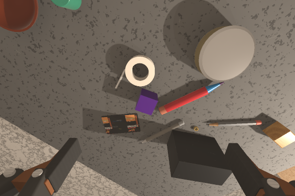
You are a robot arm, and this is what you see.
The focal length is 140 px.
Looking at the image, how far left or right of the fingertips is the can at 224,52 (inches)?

right: 4.4

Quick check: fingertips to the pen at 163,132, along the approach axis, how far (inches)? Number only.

7.5

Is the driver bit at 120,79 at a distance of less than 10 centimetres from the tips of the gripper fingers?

No

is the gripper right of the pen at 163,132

No

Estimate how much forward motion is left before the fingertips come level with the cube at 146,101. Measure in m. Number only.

0.161

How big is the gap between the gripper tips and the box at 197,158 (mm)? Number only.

207

